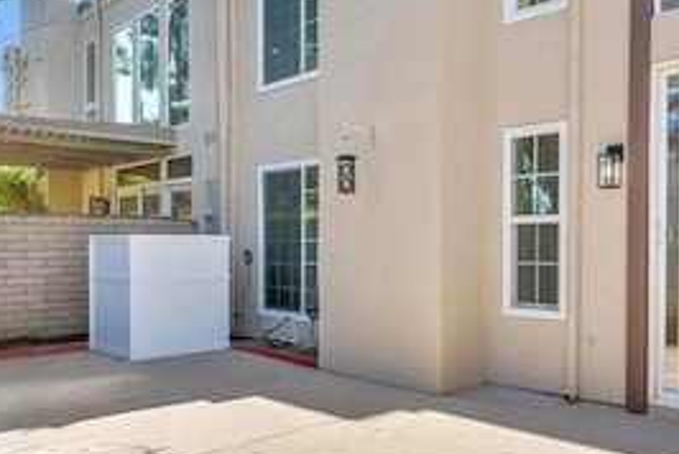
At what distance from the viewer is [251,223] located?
1054cm

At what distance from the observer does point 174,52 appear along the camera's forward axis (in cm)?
1250

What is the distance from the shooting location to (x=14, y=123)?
10.7 metres

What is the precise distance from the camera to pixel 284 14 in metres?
10.1

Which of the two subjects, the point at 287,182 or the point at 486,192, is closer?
the point at 486,192

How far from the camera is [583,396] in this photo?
6071 millimetres

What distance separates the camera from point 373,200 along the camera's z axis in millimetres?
7405

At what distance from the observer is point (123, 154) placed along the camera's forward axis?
13.3m

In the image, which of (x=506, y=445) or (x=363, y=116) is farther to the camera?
(x=363, y=116)

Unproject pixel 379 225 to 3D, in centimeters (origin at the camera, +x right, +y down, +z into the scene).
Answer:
(44, -1, 733)

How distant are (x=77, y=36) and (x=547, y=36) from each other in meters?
11.5

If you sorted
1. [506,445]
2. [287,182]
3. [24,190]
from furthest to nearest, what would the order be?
1. [24,190]
2. [287,182]
3. [506,445]

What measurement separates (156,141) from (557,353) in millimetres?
8034

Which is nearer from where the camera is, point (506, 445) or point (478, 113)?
point (506, 445)

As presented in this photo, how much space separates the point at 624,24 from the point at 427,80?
187 centimetres

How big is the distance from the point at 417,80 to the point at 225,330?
444 cm

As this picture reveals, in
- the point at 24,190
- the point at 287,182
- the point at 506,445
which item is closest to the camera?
the point at 506,445

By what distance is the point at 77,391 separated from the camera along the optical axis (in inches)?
284

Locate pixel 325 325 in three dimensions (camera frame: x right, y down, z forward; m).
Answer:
(-0.09, 1.05, 7.92)

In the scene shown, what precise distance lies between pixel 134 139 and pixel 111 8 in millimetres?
3641

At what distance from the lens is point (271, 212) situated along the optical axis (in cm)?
1023

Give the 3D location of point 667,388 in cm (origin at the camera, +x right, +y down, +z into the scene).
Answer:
(271, 134, 557)

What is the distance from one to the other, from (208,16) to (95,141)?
2588 millimetres
